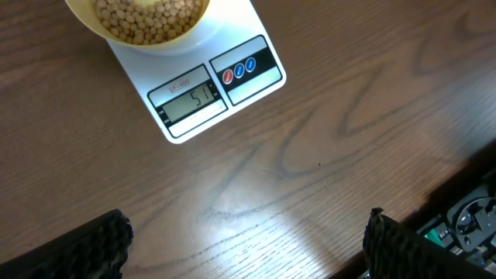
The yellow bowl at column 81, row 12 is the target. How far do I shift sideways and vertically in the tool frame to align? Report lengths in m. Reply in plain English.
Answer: It's 0.135 metres to the left and 0.076 metres up in the gripper's frame.
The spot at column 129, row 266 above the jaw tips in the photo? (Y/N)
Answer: N.
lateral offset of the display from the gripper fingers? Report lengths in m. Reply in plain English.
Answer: It comes to 0.058 metres to the left.
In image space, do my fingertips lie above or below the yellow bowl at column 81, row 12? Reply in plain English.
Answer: The fingertips appear below the yellow bowl at column 81, row 12 in the picture.
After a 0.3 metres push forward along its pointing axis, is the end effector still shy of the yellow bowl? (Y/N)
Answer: N
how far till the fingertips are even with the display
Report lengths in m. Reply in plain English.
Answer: The display is 0.191 metres ahead.
